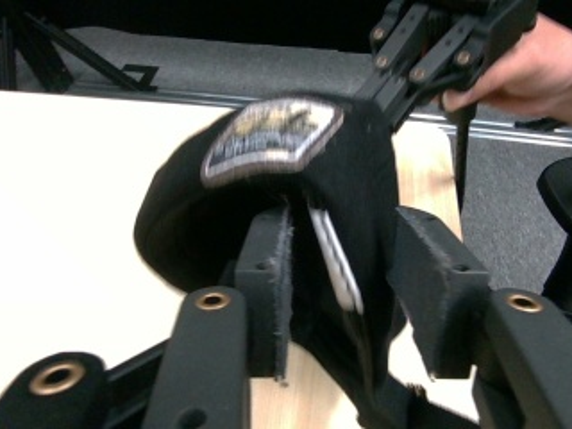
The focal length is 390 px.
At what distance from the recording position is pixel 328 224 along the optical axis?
11.0 centimetres

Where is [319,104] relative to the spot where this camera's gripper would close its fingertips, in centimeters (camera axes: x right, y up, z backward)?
(-0.6, 4.1, -0.5)

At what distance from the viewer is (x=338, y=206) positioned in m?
0.110

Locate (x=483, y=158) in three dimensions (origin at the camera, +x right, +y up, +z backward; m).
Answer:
(0.670, 0.191, -1.274)

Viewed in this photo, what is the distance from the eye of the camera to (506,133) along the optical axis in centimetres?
133.2

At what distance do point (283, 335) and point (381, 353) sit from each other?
0.061m

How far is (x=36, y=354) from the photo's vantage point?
1.029 ft

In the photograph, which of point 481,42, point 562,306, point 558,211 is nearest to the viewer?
point 481,42

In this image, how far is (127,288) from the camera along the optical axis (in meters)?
0.342

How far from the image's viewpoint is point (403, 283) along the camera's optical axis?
98mm

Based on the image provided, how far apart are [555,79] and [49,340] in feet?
1.371

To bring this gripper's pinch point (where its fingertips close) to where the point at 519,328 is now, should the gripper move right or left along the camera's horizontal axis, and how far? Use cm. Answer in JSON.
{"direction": "right", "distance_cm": 2.1}

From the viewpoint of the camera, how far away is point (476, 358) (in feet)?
0.243

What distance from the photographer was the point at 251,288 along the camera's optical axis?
73mm

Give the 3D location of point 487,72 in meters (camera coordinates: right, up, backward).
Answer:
(0.116, 0.082, -0.215)

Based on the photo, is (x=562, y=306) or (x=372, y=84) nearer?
(x=372, y=84)

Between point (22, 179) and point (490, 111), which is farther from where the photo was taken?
point (490, 111)

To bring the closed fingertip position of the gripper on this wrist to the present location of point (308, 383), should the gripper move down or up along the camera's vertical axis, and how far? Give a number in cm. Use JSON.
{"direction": "down", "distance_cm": 12.0}

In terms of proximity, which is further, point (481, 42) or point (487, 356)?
point (481, 42)

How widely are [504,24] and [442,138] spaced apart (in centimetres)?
23.9

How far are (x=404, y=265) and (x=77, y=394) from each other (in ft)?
0.238

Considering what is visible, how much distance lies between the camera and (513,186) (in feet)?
3.948

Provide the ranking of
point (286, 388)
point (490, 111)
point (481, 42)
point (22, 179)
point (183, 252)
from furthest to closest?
point (490, 111) > point (22, 179) > point (286, 388) > point (481, 42) > point (183, 252)

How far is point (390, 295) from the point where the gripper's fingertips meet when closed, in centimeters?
2.3

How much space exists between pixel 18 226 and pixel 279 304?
397 millimetres

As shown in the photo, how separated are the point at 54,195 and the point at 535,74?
0.429 m

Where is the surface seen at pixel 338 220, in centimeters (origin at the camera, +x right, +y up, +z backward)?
(1.5, -0.2, -11.1)
